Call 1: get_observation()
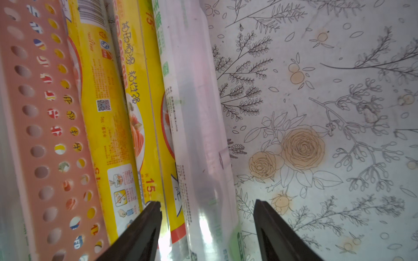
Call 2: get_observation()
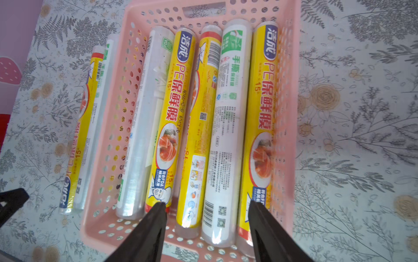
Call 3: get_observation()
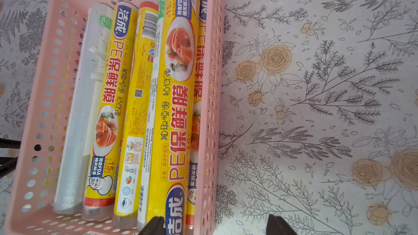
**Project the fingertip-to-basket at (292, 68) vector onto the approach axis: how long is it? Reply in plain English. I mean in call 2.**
Only counting the approach direction, the basket at (292, 68) is forward of the fingertip plane by 11.4 centimeters.

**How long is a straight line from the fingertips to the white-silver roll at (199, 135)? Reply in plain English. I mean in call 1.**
Distance from the fingertips to the white-silver roll at (199, 135): 5.0 centimeters.

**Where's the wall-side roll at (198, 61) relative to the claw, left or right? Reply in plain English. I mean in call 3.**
The side of the gripper that the wall-side roll at (198, 61) is on is the left.

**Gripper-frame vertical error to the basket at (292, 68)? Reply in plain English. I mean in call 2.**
On the wrist cam picture, the basket at (292, 68) is away from where the fingers aim, vertically, by 7.1 centimeters up.

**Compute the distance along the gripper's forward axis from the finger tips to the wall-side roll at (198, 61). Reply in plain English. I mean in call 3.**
Only counting the approach direction, the wall-side roll at (198, 61) is forward of the fingertip plane by 15.4 centimeters.

